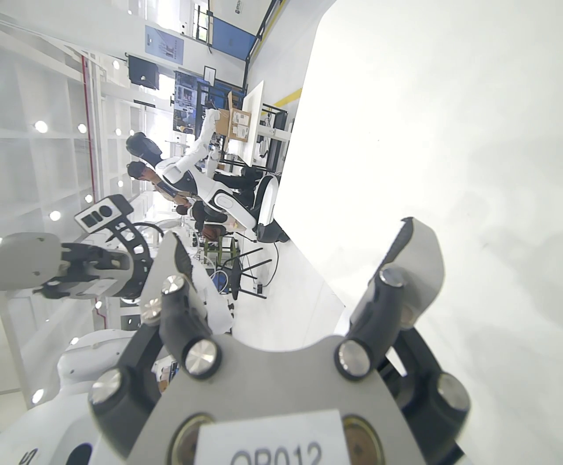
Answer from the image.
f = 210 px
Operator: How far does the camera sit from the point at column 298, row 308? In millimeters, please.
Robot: From where the picture was taken, the point at column 298, row 308 is about 2186 mm away.
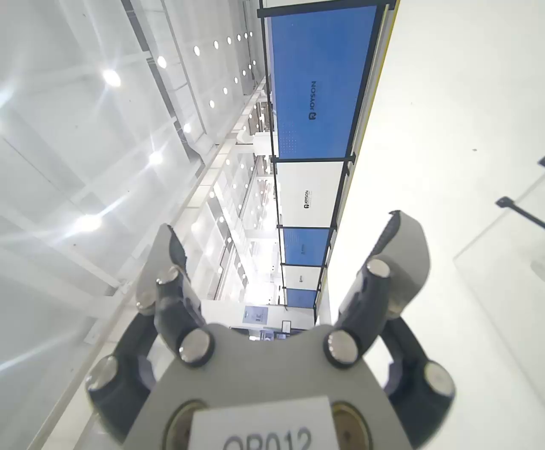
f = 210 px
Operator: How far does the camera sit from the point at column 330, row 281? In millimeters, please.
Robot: From where the picture was taken, the point at column 330, row 281 is about 812 mm away.
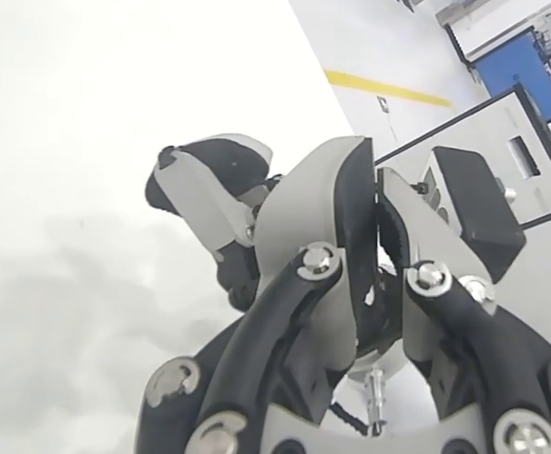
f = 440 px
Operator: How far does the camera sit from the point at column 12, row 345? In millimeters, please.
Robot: From where the picture was taken, the point at column 12, row 345 is about 263 mm away.
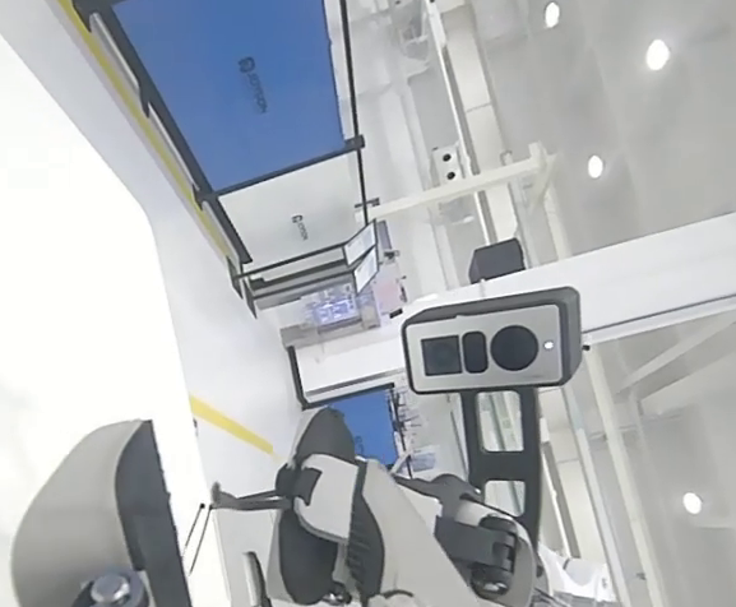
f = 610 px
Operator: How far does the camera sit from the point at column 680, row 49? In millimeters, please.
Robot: From where the picture was taken, the point at column 680, row 49 is about 3706 mm away.
